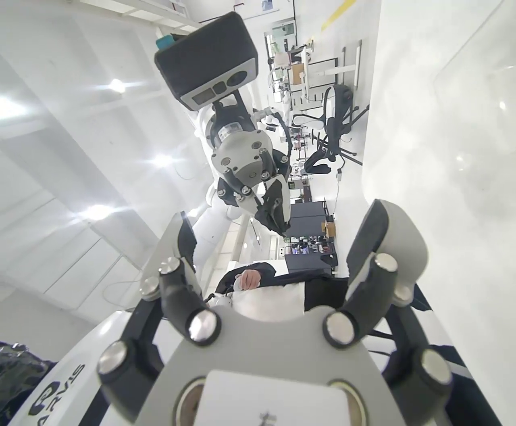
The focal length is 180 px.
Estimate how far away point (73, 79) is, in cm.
342.1
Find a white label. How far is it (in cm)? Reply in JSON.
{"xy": [234, 398], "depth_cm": 4.5}
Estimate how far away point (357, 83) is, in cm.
236.9
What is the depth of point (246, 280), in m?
0.866
